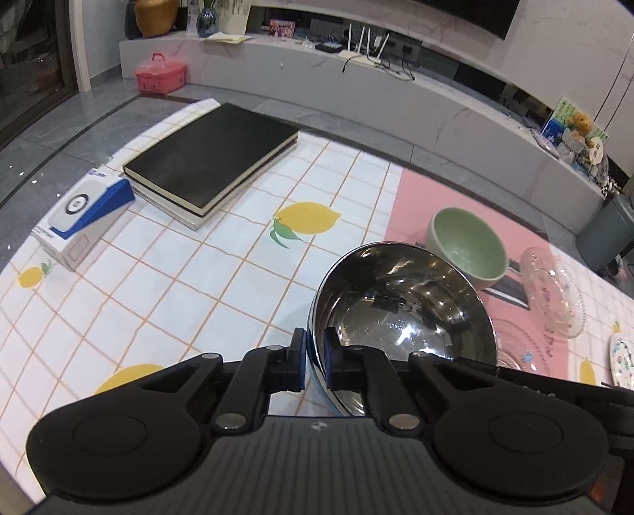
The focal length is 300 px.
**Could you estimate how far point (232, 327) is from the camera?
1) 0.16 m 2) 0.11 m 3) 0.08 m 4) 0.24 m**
4

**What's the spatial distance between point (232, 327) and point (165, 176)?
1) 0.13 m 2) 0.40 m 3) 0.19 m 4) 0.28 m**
3

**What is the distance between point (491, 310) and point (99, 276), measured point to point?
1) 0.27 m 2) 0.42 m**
2

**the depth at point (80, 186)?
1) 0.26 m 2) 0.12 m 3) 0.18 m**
1

